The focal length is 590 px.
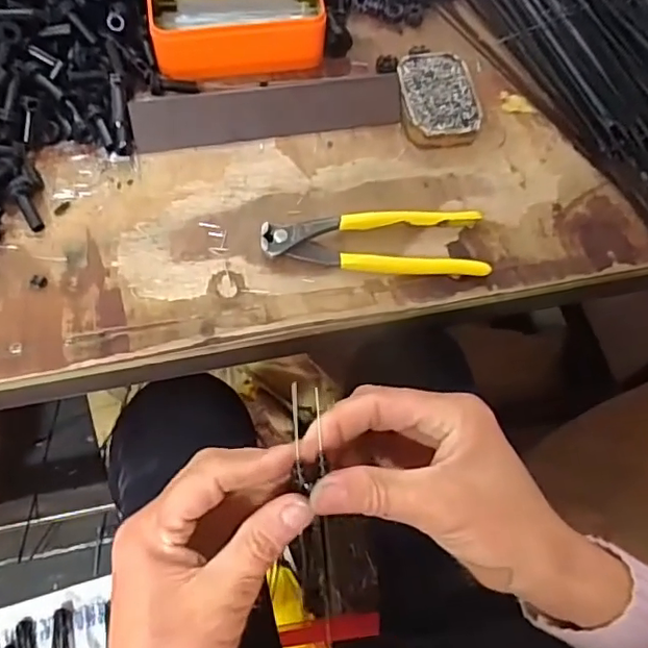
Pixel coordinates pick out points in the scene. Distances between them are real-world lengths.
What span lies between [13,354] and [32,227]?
0.098 meters

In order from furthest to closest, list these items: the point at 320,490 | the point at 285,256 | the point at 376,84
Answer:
the point at 376,84 > the point at 285,256 > the point at 320,490

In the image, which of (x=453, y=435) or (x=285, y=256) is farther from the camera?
(x=285, y=256)

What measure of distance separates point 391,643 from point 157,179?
39.7 cm

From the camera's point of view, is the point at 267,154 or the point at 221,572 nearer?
the point at 221,572

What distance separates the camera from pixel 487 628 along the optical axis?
433 mm

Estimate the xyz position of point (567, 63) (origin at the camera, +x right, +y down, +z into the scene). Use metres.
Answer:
(0.212, -0.227, 0.510)

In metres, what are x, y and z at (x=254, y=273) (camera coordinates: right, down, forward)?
(-0.051, -0.037, 0.428)

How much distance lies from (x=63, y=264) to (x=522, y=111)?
393 mm

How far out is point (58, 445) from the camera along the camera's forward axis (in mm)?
1088

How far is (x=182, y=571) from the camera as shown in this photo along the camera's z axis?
25.5 centimetres

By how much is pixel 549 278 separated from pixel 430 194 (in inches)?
4.36

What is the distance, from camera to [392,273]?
1.410 ft

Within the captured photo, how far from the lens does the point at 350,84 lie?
1.562 ft

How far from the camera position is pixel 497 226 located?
1.500ft

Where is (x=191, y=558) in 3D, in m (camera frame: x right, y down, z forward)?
(-0.059, 0.104, 0.261)

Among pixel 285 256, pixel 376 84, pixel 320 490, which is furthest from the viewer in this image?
pixel 376 84

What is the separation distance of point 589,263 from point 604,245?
23 millimetres

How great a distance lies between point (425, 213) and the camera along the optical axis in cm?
44.3

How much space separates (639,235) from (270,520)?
0.363m

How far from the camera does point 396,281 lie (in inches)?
16.99

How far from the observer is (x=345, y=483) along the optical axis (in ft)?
0.828

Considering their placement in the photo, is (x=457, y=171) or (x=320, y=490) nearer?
(x=320, y=490)
